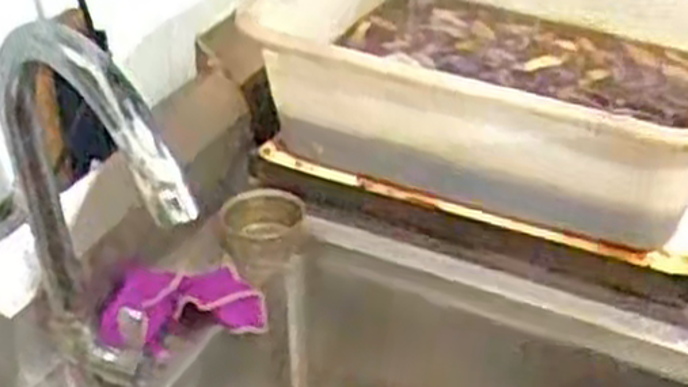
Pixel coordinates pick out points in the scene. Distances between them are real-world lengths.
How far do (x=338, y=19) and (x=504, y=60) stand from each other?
0.684 feet

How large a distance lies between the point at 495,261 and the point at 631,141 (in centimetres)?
19.7

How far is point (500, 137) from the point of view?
2.801ft

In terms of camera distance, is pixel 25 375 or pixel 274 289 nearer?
pixel 25 375

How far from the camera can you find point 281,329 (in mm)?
1020

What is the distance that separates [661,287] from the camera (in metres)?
0.885

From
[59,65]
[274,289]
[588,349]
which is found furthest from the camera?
[274,289]

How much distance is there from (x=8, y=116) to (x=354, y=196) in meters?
0.377

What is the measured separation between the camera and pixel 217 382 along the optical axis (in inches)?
41.92

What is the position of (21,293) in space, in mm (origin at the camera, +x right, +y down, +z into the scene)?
(-222, 70, 777)

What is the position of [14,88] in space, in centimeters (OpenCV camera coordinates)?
(-18.6, -5.9, 64.4)

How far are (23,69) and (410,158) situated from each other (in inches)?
15.31

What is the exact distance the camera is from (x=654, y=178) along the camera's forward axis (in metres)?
0.810

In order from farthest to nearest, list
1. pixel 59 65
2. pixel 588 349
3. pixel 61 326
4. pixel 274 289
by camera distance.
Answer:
pixel 274 289 → pixel 588 349 → pixel 61 326 → pixel 59 65

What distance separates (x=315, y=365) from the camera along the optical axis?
1049mm

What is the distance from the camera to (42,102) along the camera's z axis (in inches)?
32.87

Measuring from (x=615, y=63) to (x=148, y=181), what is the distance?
2.011 ft

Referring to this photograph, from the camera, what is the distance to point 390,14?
111.8cm

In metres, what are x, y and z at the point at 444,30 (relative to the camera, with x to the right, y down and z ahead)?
(0.103, -0.166, 1.097)

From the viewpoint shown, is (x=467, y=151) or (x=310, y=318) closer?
(x=467, y=151)

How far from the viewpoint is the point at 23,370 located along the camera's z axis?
0.816 m

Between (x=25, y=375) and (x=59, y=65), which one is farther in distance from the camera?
(x=25, y=375)

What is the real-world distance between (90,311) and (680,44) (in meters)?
0.606
